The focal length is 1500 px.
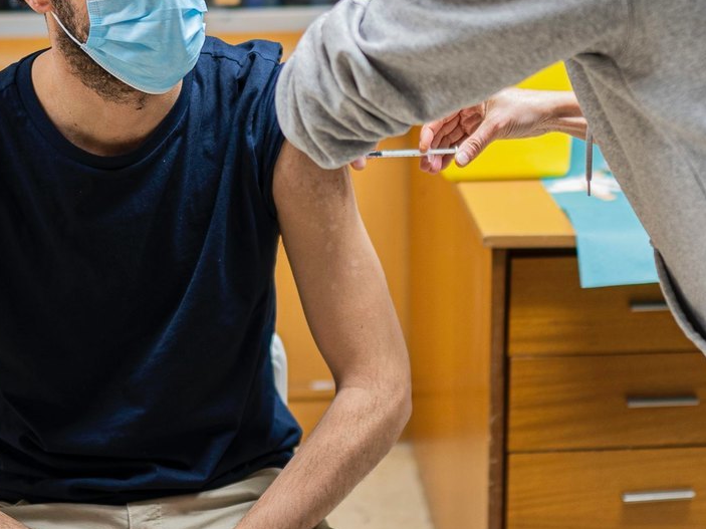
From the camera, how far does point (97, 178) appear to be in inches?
63.6

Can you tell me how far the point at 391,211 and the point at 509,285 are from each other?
777 mm

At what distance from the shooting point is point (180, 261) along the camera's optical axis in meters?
1.64

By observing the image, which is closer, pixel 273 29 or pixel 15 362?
pixel 15 362

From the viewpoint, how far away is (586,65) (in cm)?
117

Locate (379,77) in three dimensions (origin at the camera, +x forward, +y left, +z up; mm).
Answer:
(1127, -20, 141)

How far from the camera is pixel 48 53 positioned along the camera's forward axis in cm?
169

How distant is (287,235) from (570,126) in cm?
34

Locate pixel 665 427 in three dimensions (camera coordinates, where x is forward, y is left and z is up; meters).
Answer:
(2.20, -0.46, -0.24)

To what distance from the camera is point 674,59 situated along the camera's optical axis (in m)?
1.09

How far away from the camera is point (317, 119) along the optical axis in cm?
120

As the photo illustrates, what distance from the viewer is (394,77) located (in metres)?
1.13

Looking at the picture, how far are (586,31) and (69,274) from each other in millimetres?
743

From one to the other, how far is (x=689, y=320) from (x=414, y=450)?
180 cm

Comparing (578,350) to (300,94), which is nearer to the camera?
(300,94)

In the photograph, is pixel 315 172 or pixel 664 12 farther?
pixel 315 172

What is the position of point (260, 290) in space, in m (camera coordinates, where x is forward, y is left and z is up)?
(1.68, 0.10, -0.03)

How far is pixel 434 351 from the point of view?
2662 millimetres

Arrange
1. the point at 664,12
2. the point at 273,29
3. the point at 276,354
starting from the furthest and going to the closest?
the point at 273,29 > the point at 276,354 > the point at 664,12

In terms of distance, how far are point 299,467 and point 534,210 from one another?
702mm

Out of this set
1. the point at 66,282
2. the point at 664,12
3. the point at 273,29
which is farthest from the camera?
the point at 273,29

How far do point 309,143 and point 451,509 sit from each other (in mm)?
1391

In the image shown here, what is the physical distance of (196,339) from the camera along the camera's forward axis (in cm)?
165
